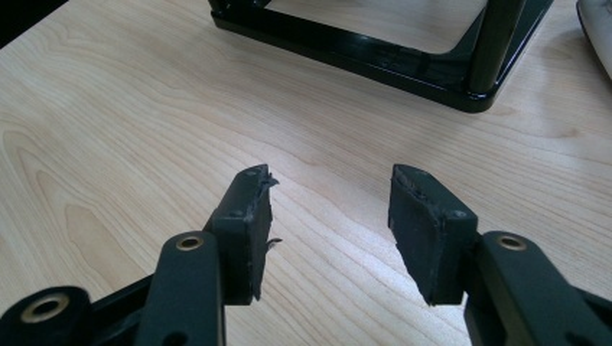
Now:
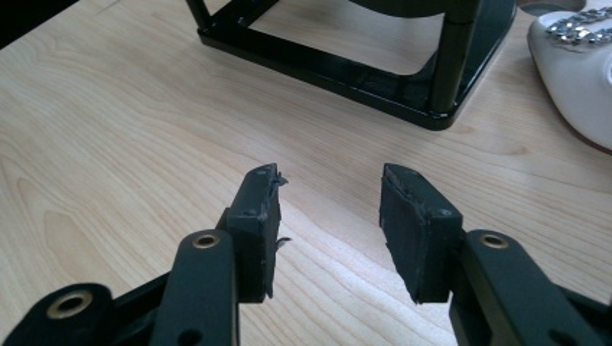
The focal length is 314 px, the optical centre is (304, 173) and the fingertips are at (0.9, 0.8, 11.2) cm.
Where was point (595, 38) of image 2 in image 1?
out of view
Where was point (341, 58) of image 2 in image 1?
[365, 37]
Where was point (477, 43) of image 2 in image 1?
[526, 15]
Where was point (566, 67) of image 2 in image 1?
out of view
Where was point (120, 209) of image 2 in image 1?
[141, 202]
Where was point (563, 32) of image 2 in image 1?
out of view
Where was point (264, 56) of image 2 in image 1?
[282, 38]
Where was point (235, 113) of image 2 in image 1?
[255, 99]
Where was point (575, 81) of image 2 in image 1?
out of view
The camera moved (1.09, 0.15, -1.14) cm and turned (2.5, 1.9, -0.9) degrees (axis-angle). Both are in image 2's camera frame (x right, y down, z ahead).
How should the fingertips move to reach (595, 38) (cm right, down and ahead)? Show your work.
Match in image 1: out of view, so can't triangulate
Estimated depth: about 17.8 cm
Right of the camera = (x - centre x) * depth / focal length = (595 - 304) * 17.8 / 314 = 16.5 cm
Down from the camera = (y - centre y) * depth / focal length = (38 - 173) * 17.8 / 314 = -7.7 cm
Offset = (right, down, depth) - fingertips = (16.5, -7.7, 17.8) - (0.9, 0.8, 11.2) = (15.6, -8.5, 6.6) cm
Between the fingers? no
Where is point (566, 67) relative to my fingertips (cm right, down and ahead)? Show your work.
Match in image 1: out of view, so can't triangulate
Estimated depth: about 18.7 cm
Right of the camera: about 15.8 cm
Down from the camera: about -6.4 cm
Offset = (right, down, depth) - fingertips = (15.8, -6.4, 18.7) - (0.9, 0.8, 11.2) = (14.9, -7.2, 7.5) cm
Between the fingers? no
